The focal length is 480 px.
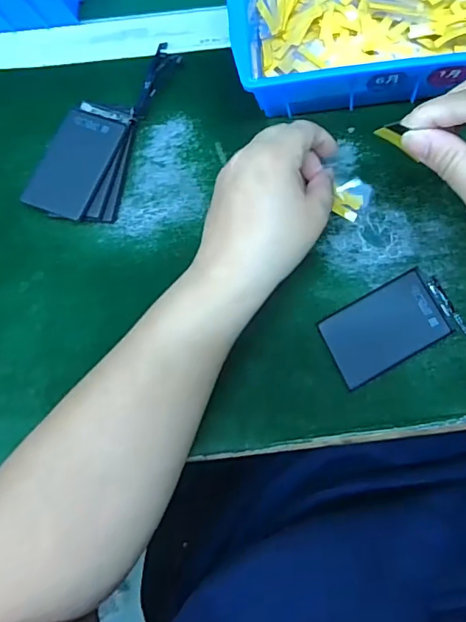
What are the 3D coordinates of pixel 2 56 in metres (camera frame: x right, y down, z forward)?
(-0.188, -0.213, 0.398)

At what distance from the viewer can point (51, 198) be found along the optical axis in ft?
1.17

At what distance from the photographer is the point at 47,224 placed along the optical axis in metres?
0.37

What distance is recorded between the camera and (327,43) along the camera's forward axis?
313 millimetres

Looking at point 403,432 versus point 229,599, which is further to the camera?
point 403,432

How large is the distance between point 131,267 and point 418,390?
0.693ft

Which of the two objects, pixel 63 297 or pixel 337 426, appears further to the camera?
pixel 63 297

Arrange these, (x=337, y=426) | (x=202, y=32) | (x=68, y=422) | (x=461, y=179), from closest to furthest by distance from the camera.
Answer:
1. (x=461, y=179)
2. (x=68, y=422)
3. (x=337, y=426)
4. (x=202, y=32)

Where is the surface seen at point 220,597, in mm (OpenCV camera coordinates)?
(0, 123, 268)

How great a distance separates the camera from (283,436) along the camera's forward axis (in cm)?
33.3

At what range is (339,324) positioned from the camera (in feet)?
1.08

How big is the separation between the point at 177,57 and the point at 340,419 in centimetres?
29.3

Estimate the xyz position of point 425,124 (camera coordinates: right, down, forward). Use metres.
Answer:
(0.093, -0.089, 0.208)

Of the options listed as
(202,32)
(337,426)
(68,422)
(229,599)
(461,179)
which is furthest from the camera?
(202,32)

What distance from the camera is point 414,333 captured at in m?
0.32

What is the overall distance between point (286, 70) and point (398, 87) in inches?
3.36

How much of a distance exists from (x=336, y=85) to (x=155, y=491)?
266 mm

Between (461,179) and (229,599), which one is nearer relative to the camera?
(461,179)

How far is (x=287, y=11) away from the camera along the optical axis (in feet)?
1.05

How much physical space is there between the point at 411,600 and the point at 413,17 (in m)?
0.34

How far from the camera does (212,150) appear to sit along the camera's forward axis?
359 mm

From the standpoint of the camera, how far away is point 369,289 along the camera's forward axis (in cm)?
32.6

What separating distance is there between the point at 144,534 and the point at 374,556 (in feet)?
0.40
